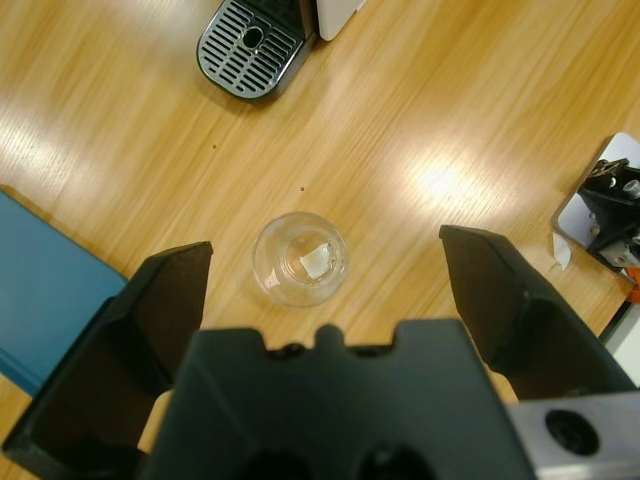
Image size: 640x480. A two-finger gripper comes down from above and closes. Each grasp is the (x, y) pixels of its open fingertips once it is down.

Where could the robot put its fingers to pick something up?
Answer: [[320, 248], [356, 227]]

